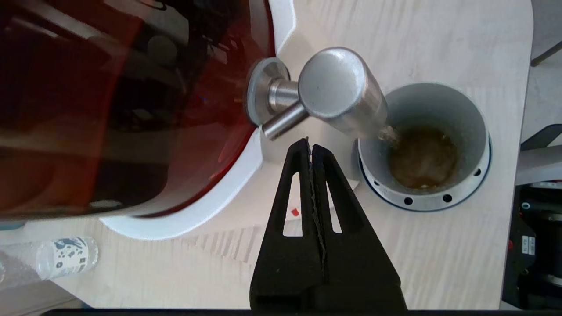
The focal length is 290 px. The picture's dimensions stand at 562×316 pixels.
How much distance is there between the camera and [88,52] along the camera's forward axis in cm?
8.5

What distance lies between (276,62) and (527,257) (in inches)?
32.10

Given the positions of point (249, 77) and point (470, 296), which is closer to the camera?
point (249, 77)

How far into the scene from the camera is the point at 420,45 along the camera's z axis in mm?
343

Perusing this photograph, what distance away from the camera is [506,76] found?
0.995ft

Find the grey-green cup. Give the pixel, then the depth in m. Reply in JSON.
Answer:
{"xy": [456, 109], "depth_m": 0.202}

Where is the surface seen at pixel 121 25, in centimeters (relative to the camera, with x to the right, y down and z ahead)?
(-5.0, -4.2, 8.8)

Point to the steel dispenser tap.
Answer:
(340, 95)

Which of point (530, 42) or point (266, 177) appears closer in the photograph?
point (266, 177)

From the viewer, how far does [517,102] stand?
294 mm

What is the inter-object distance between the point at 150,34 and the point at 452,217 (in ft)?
1.086

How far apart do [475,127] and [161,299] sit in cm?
51.8

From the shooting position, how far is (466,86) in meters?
0.322

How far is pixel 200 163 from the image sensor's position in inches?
5.46

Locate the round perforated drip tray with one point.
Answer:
(422, 203)

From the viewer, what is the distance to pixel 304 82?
0.105 meters

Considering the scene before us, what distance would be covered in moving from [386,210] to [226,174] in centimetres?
24.6

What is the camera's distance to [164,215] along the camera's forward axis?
0.163 metres

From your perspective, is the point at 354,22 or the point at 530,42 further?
the point at 354,22

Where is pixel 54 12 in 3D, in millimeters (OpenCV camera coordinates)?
(-61, -40, 76)

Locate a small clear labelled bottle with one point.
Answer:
[66,258]
